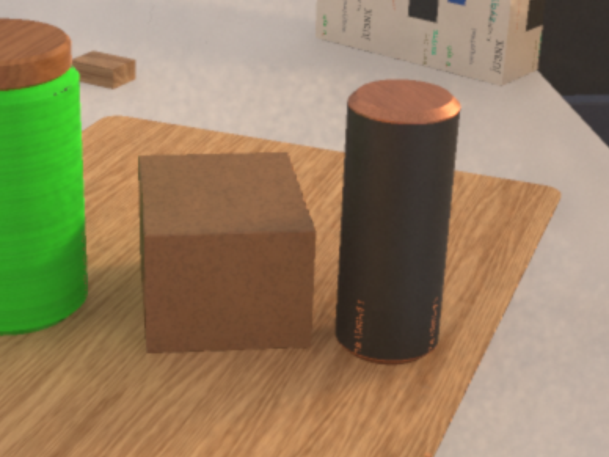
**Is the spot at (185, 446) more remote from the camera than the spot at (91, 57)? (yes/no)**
no

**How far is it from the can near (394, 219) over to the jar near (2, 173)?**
Around 0.19 m.

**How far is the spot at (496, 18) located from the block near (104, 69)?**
About 0.31 m apart.

